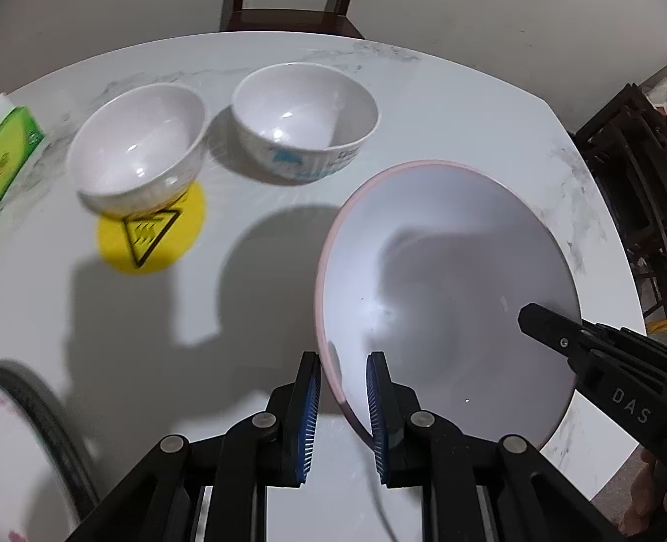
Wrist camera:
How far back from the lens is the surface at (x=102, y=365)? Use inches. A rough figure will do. 6
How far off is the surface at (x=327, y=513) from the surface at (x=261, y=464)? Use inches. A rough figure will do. 6
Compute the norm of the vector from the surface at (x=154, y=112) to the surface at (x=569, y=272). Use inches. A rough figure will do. 13
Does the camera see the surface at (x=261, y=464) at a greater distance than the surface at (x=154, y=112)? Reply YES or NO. NO.
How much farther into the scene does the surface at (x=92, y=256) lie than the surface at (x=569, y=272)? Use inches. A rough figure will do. 2
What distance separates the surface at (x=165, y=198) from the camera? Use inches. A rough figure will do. 7
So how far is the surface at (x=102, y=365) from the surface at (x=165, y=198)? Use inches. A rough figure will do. 5
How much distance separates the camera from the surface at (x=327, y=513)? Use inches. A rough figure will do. 6
